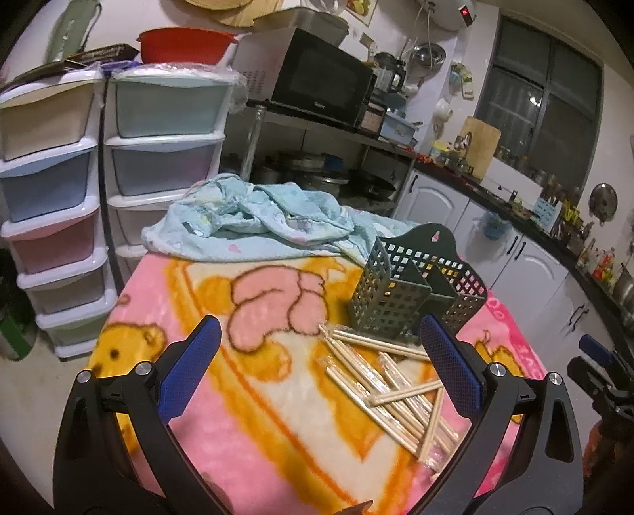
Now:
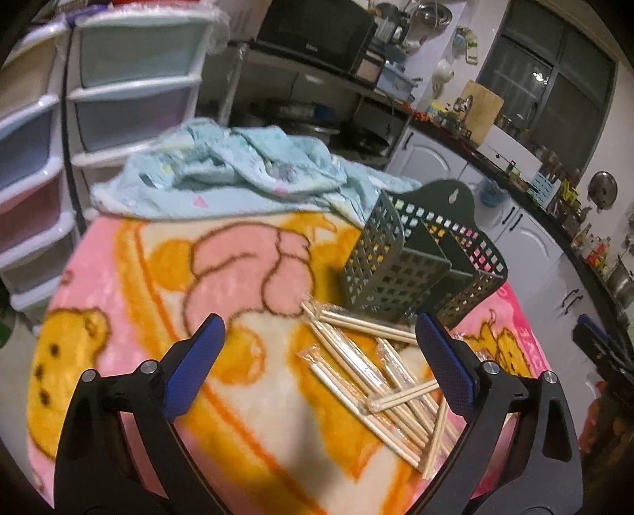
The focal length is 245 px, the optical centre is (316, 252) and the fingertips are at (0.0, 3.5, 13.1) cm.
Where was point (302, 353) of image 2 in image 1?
[319, 360]
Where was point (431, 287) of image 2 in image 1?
[418, 308]
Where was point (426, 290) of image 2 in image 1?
[414, 311]
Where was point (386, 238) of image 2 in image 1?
[380, 273]
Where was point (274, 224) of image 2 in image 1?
[295, 267]
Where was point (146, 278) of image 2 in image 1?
[195, 304]
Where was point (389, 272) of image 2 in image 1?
[383, 298]
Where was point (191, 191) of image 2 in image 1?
[226, 239]
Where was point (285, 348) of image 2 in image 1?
[306, 357]
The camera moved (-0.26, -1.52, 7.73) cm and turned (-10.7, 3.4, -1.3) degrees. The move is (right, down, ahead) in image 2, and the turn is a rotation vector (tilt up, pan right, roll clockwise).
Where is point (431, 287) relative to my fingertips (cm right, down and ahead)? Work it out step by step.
In image 1: (418, 308)
Lens distortion: small
Corrected for the turn = (418, 308) rotated by (10.7, -3.4, 1.3) degrees = (398, 263)
Disparity in x = 398 - 431 = -33 px
Pixels from centre = 398 - 316 = 82 px
Depth = (focal length * move right - pixels from centre * move ahead) / disparity = (245 * (-0.26) - 82 * 7.73) / (-33) = (-63.7 - 633.86) / (-33) = -697.56 / (-33) = 21.1 cm
Right of the camera ~ 10.7 cm
Down from the camera ~ 3.3 cm
Offset = (right, down, depth) - fingertips = (10.7, 3.3, 21.1) - (0.0, 3.5, 13.1) = (10.7, -0.2, 8.0) cm
Between the fingers? no
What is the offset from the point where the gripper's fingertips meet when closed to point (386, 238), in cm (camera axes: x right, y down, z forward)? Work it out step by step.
In image 1: (380, 273)
Lens distortion: small
Corrected for the turn = (380, 273) rotated by (10.7, -3.4, 1.3) degrees = (365, 228)
Disparity in x = 365 - 386 = -21 px
Pixels from centre = 365 - 316 = 49 px
Depth = (focal length * move right - pixels from centre * move ahead) / disparity = (245 * (-0.26) - 49 * 7.73) / (-21) = (-63.7 - 378.77) / (-21) = -442.47 / (-21) = 21.1 cm
Right of the camera = (x - centre x) * depth / focal length = (386 - 316) * 21.1 / 245 = 6.0 cm
Down from the camera = (y - centre y) * depth / focal length = (238 - 252) * 21.1 / 245 = -1.2 cm
Offset = (right, down, depth) - fingertips = (6.0, -1.2, 21.1) - (0.0, 3.5, 13.1) = (6.0, -4.7, 8.0) cm
Between the fingers? no
